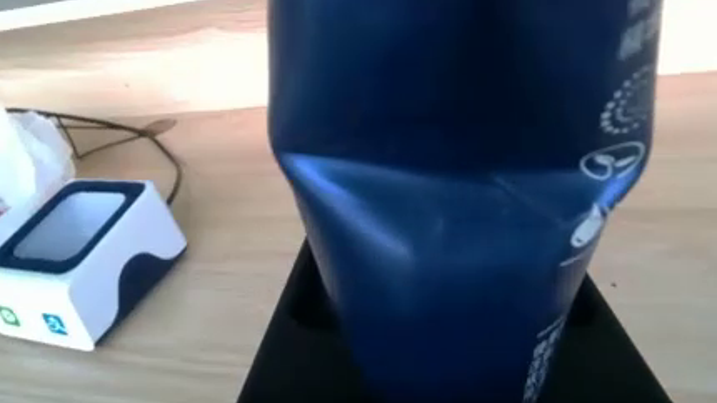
Locate a tube with one point.
<471, 137>

